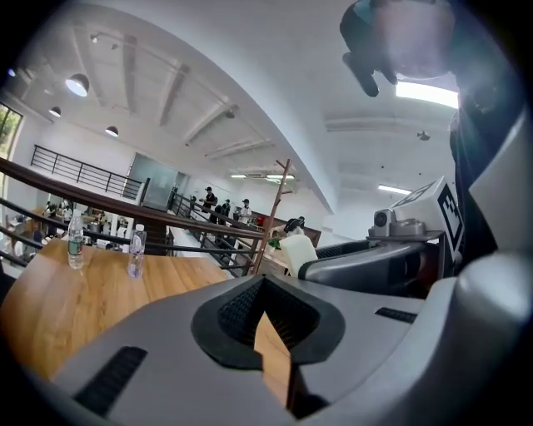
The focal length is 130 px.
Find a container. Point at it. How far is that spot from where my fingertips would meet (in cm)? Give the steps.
Where the fingertips would meet: at (272, 270), depth ≈ 11.0 cm
Container: at (298, 249), depth ≈ 9.4 cm
Ahead = object depth - fingertip depth = 9.4 - 11.0 = -1.6 cm
Right of the fingertips ≈ 1.9 cm
Down from the fingertips ≈ -2.5 cm
Distance = sqrt(ahead^2 + right^2 + down^2) = sqrt((-1.6)^2 + 1.9^2 + (-2.5)^2) = 3.5 cm
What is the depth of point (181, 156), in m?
4.451
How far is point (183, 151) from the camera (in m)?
4.448
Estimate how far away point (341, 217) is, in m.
3.696
